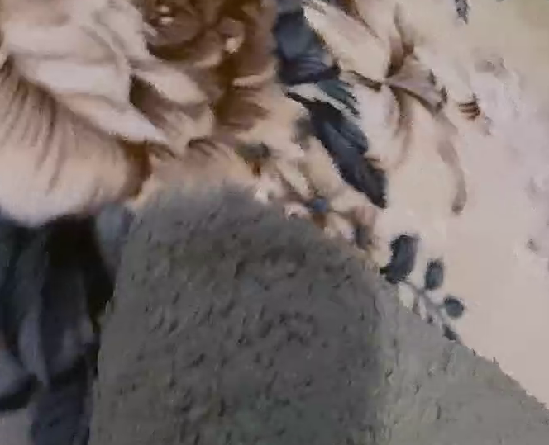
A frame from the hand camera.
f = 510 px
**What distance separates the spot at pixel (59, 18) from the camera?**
18.4 centimetres

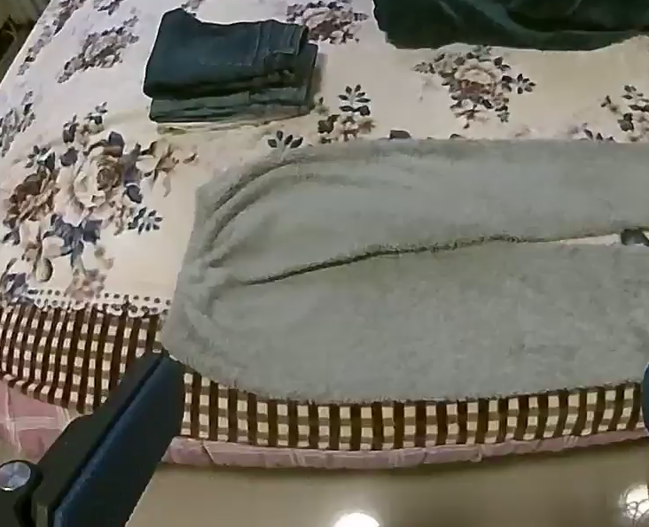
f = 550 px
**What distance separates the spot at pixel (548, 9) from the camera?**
87.7 centimetres

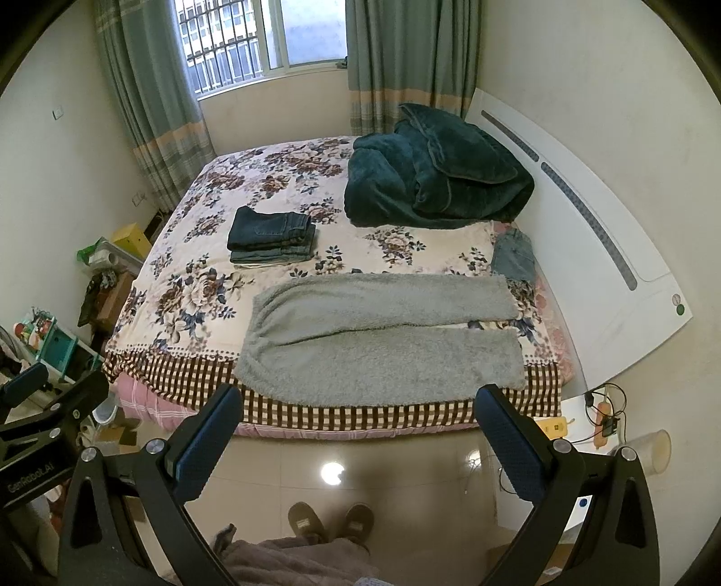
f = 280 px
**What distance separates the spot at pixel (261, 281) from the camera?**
92.6 centimetres

